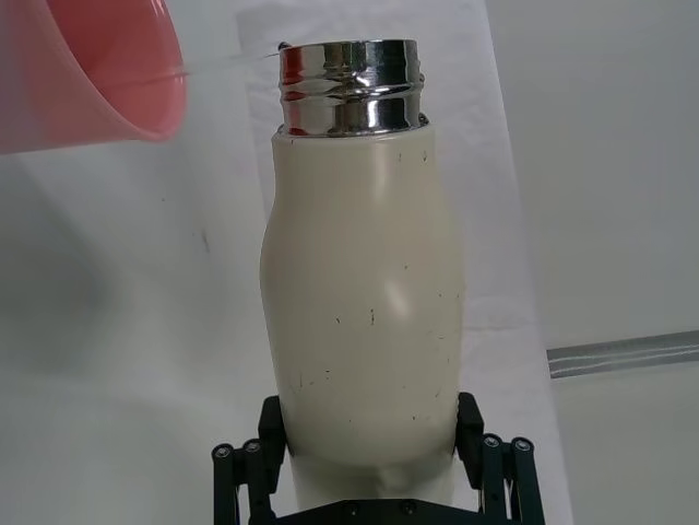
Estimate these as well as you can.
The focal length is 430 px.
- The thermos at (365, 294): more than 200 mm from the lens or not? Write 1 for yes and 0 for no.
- 0
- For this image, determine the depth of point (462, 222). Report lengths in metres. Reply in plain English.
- From where the picture was taken, point (462, 222) is about 0.523 m away.
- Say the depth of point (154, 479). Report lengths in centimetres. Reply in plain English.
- The z-distance from the camera to point (154, 479) is 22.7 cm.
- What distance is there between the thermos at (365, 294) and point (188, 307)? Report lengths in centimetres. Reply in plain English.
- The distance of the thermos at (365, 294) from point (188, 307) is about 21.0 cm.
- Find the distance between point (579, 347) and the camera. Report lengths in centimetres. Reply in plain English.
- From the lens, point (579, 347) is about 70.2 cm away.
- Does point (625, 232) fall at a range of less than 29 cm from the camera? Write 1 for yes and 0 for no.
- 0
